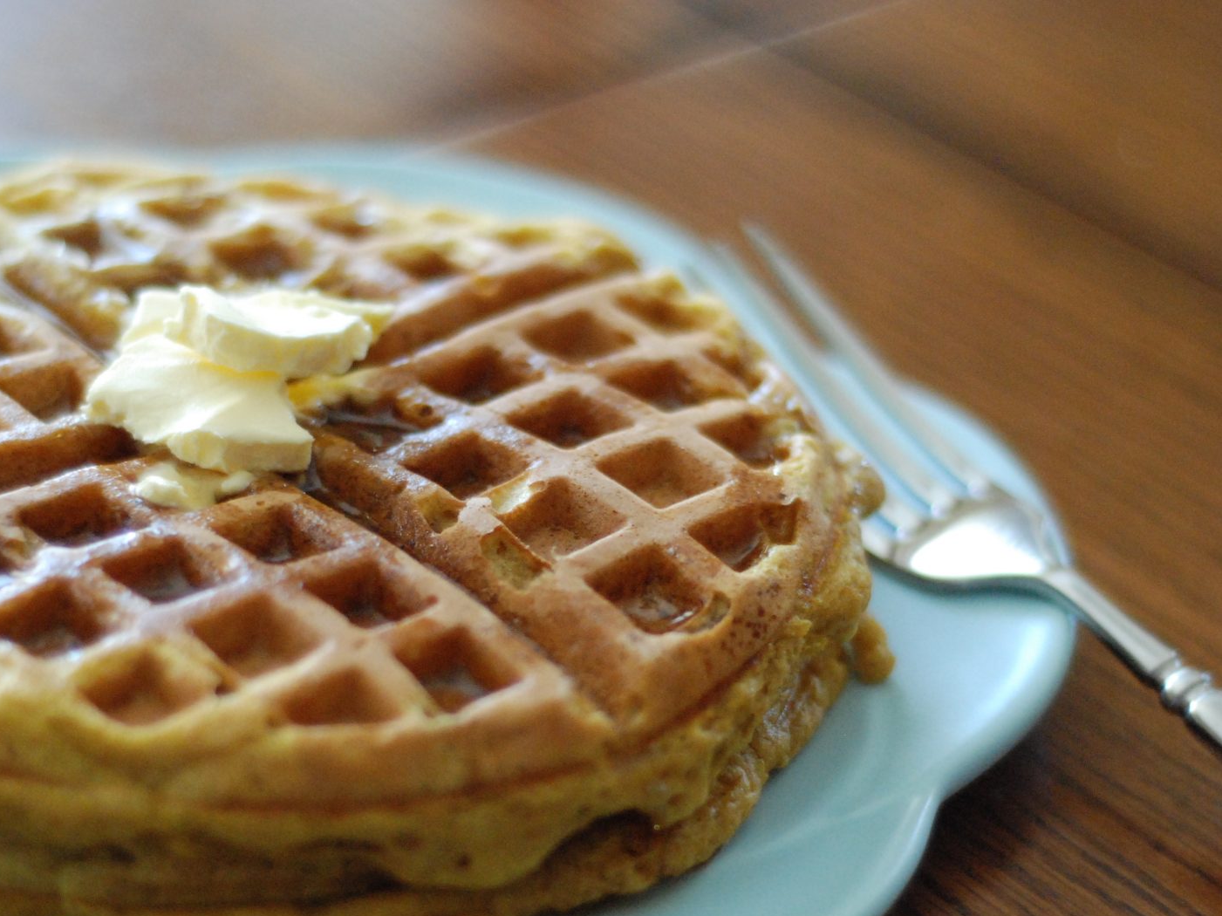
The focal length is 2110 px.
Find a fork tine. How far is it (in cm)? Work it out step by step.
Position in the image: (843, 406)
Endpoints: (715, 245), (933, 516)
Apparent span = sqrt((933 - 715)^2 + (516 - 245)^2) = 348 px
True span ≈ 4.8 cm
Depth = focal length * true span / apparent span = 2110 * 4.8 / 348 = 29.1 cm
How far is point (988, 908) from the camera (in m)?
0.230
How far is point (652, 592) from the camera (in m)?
0.236
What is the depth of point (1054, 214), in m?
0.363
